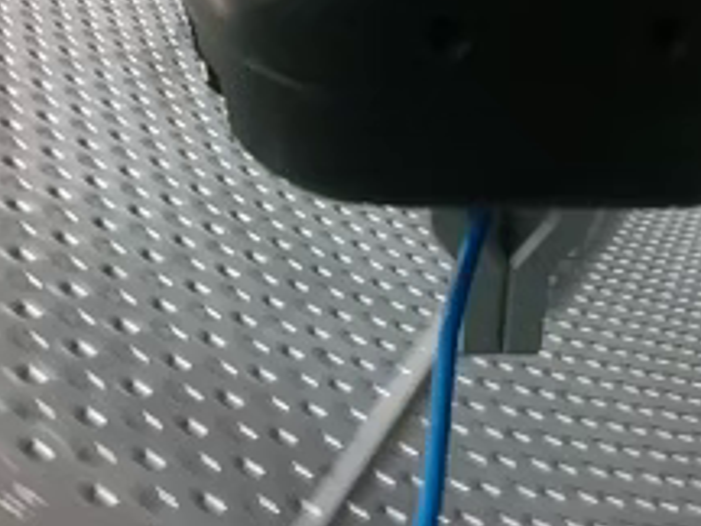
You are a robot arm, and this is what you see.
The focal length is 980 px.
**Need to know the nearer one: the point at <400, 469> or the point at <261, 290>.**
point at <400, 469>

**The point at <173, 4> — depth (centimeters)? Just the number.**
57.8

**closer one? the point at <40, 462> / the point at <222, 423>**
point at <40, 462>

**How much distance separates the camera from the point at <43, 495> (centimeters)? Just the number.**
23.7

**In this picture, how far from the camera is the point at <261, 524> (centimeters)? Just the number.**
25.9

